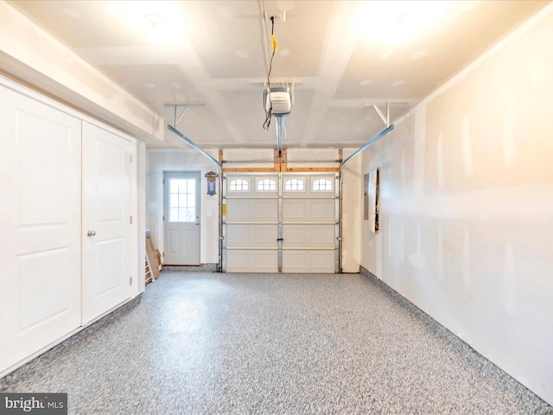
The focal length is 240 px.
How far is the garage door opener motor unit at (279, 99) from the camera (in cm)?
223.6
